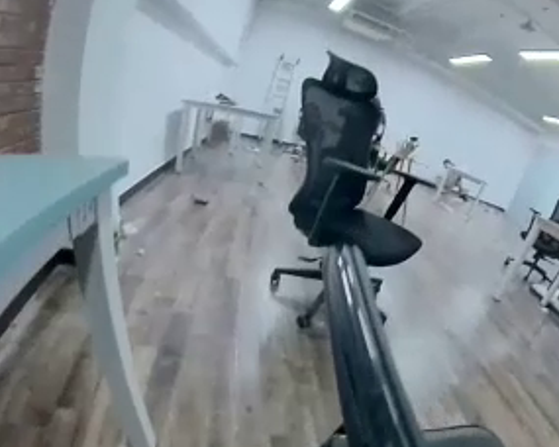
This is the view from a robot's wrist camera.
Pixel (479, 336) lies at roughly 143.3 cm from the camera.
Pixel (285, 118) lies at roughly 686.5 cm from the camera.
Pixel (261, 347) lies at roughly 117.7 cm from the camera.
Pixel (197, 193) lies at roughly 298.3 cm from the camera.
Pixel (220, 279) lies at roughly 163.5 cm from the camera.
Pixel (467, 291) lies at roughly 199.6 cm from the camera.
